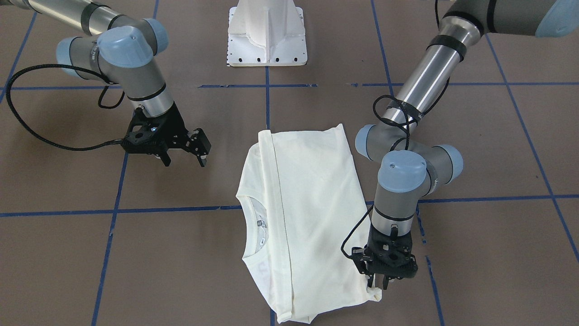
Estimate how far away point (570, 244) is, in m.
0.82
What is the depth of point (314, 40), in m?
1.08
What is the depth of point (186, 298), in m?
0.73
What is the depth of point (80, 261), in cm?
75.5
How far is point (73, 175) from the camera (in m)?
0.85
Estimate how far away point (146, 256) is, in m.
0.77
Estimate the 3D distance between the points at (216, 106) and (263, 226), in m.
0.40
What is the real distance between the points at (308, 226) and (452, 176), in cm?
36.5
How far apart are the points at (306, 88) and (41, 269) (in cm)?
85.3
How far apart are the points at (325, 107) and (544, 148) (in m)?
0.68
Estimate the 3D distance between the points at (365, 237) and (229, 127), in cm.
49.3
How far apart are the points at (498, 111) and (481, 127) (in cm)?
10.2
